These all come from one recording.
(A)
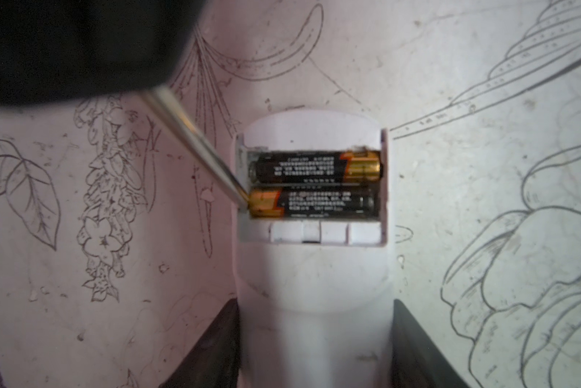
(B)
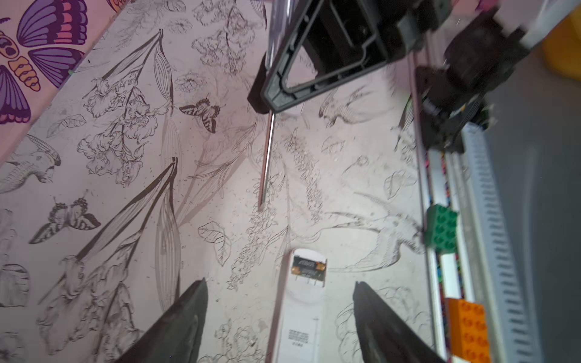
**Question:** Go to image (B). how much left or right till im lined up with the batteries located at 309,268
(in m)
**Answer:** Lining my fingers up with the batteries located at 309,268 takes a sideways move of 0.045 meters right.

